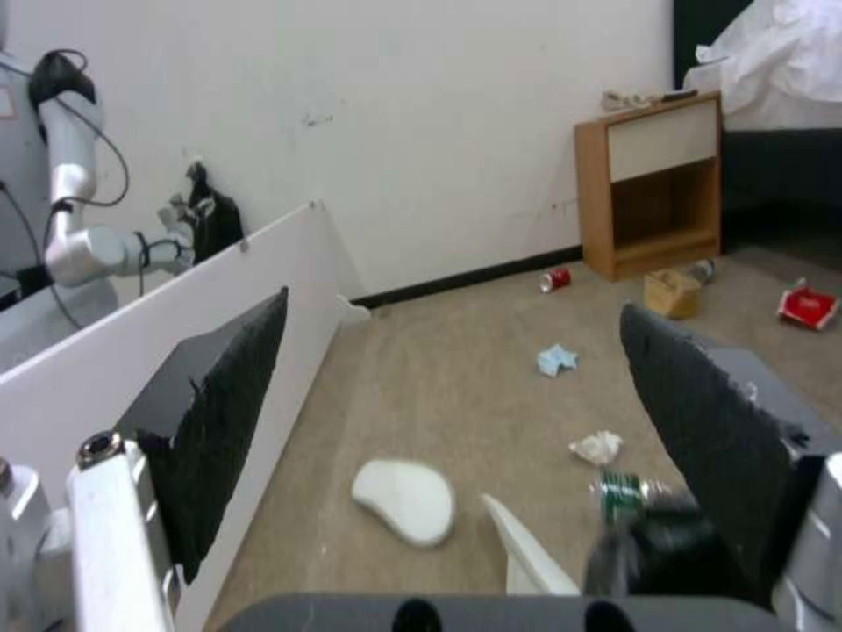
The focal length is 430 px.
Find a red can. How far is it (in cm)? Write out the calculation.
Location: (557, 279)
Opposite edges: (539, 286), (570, 273)
Size in pixels = sqrt((570 - 539)^2 + (286 - 273)^2) = 34 px
Real size: about 12.1 cm
Depth = focal length * real size / size in pixels = 430 * 12.1 / 34 = 153.0 cm
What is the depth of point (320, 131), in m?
1.773
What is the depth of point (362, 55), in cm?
171.1
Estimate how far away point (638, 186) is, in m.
1.741
